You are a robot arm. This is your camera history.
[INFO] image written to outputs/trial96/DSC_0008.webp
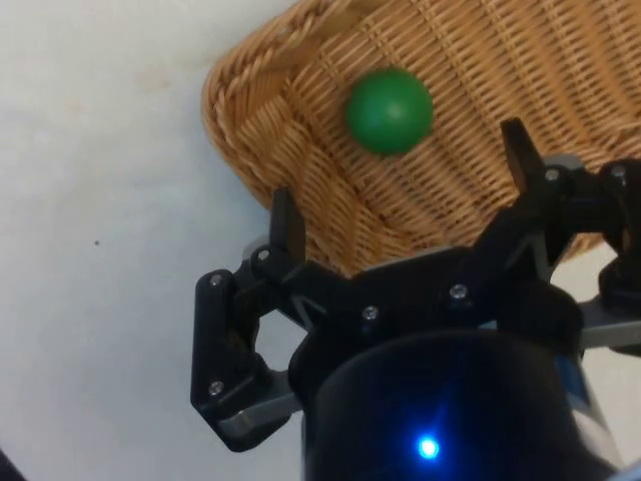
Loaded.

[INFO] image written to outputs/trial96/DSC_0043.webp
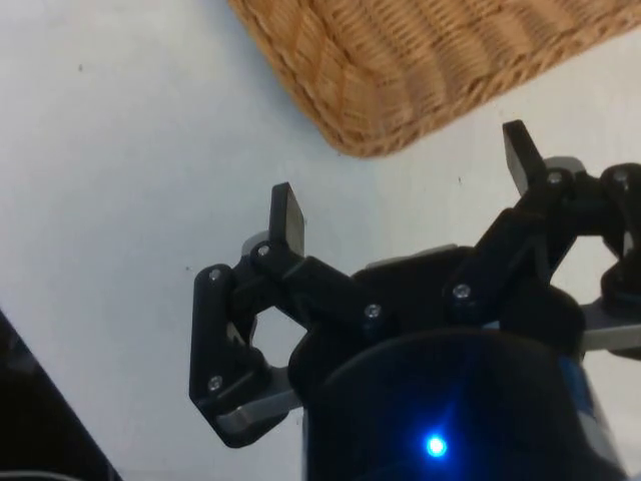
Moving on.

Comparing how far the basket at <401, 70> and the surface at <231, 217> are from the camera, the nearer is the basket at <401, 70>.
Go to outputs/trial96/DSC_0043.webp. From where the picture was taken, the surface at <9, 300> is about 55.4 cm away.
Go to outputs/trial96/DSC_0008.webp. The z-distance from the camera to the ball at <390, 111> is 30.6 cm.
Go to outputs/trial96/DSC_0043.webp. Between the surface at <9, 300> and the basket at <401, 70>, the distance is 40.1 cm.
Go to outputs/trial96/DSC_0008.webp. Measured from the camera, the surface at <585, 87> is 32.5 cm away.
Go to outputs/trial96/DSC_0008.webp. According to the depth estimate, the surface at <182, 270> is 40.9 cm from the camera.
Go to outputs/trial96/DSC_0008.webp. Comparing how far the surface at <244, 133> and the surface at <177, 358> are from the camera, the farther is the surface at <177, 358>.
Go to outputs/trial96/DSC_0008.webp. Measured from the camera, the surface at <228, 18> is 32.3 cm away.
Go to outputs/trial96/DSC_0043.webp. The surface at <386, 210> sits 48.9 cm from the camera.
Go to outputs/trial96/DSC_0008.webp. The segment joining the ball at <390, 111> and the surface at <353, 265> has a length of 8.7 cm.
